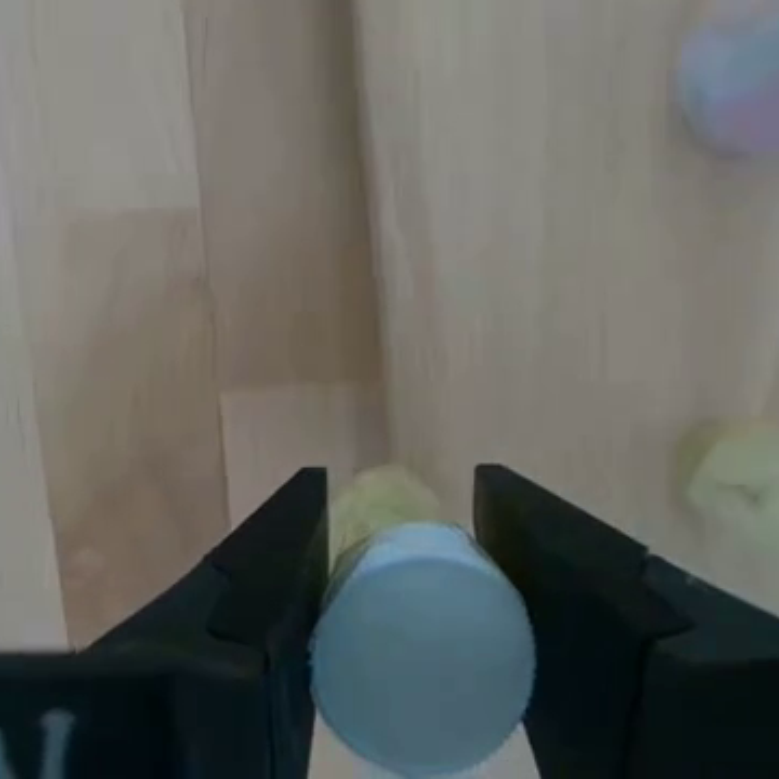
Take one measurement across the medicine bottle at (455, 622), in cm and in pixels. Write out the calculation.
True size ≈ 2.3 cm
Opposite edges: (319, 622), (529, 622)
Size in pixels = 529 - 319 = 210 px
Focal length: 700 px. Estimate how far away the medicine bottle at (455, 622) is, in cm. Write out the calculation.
Distance = focal length * true size / size in pixels = 700 * 2.3 / 210 = 7.7 cm
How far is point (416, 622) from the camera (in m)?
0.075
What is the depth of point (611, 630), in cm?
6.5
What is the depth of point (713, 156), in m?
0.143
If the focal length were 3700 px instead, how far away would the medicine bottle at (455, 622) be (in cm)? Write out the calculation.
Distance = focal length * true size / size in pixels = 3700 * 2.3 / 210 = 40.5 cm
